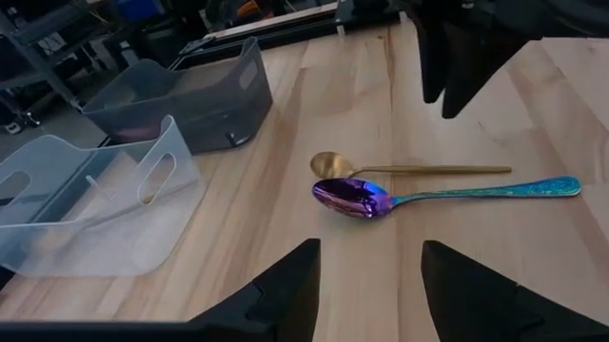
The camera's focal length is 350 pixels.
Q1. If the gripper is at the image centre, which way, right or left, must it move in the image to reach the blue-grey handle?
A1. right

Q2. If this photo were flipped left-to-right, would the blue-grey handle be to the left or right of the gold spoon at (330,166)?
A2. left

